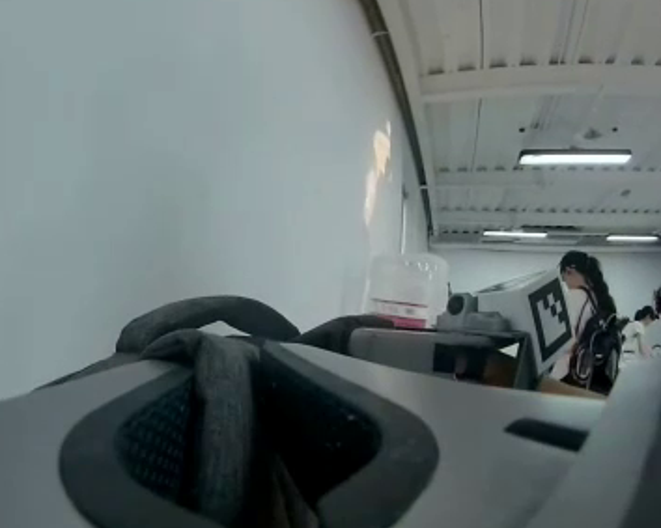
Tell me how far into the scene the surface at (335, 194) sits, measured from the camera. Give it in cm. 97.1 centimetres
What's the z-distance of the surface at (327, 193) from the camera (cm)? 90.4 centimetres
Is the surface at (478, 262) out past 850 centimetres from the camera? Nope
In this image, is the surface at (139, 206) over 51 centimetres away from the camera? Nope
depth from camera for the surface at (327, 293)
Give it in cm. 97.3 centimetres
